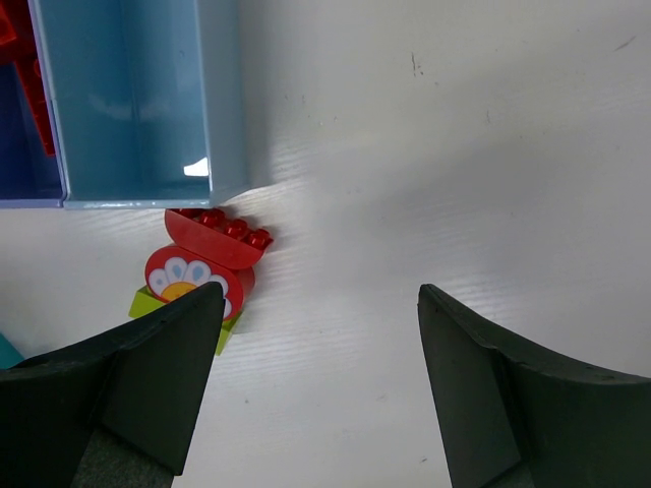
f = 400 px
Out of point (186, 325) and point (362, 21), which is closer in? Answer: point (186, 325)
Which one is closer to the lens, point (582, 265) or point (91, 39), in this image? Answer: point (91, 39)
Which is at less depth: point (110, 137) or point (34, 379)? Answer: point (34, 379)
